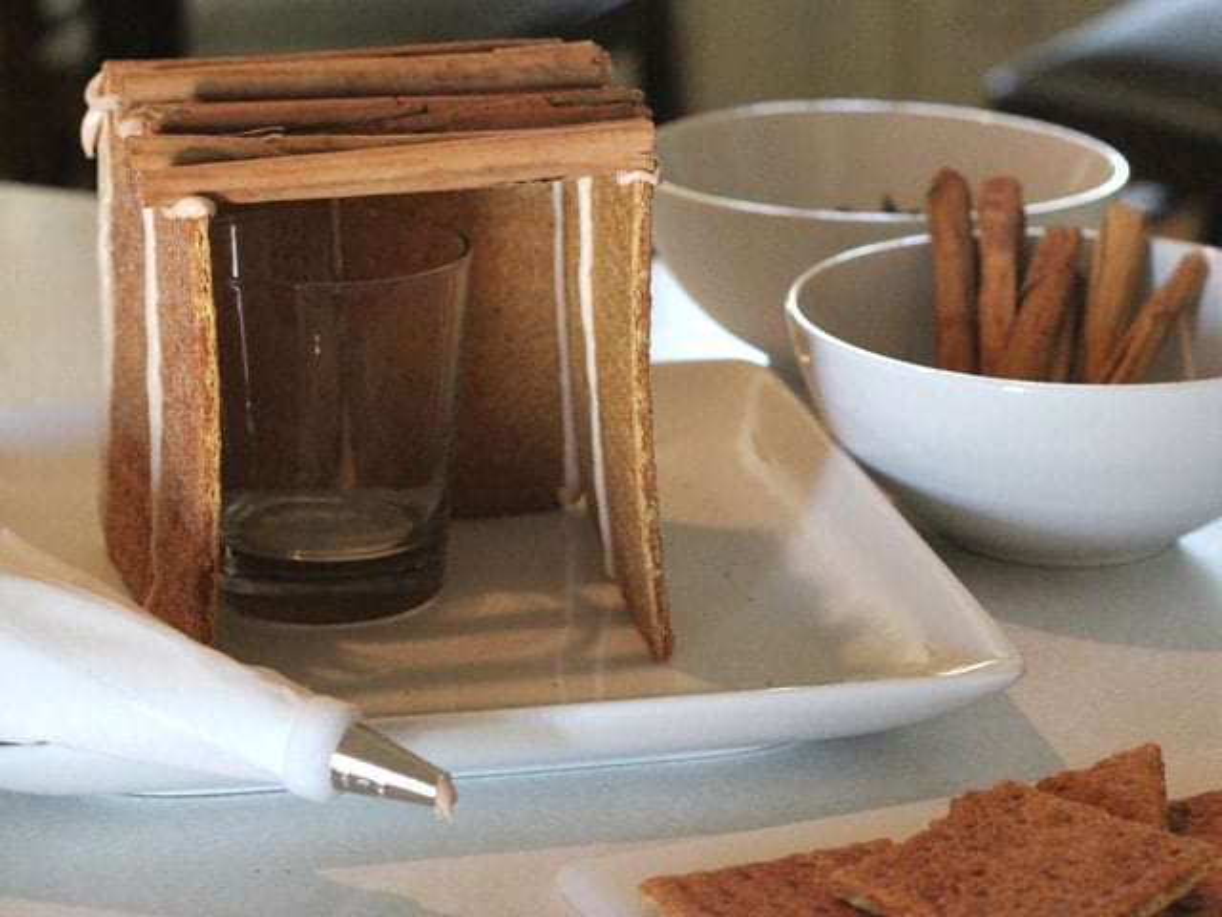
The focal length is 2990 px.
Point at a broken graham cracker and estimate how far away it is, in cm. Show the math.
Location: (1117, 784)
Edges: (1035, 784), (1165, 786)
Apparent span = sqrt((1165 - 1035)**2 + (786 - 784)**2) = 130 px
True span ~ 2.2 cm
Distance from the camera = focal length * true span / apparent span = 2990 * 2.2 / 130 = 50.6 cm
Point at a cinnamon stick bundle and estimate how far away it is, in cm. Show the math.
Location: (413, 169)
Edges: (146, 188), (650, 146)
Apparent span = sqrt((650 - 146)**2 + (188 - 146)**2) = 506 px
True span ~ 9.1 cm
Distance from the camera = focal length * true span / apparent span = 2990 * 9.1 / 506 = 53.8 cm
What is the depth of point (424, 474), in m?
0.608
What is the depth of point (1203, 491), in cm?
60.0
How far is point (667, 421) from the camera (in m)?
0.696
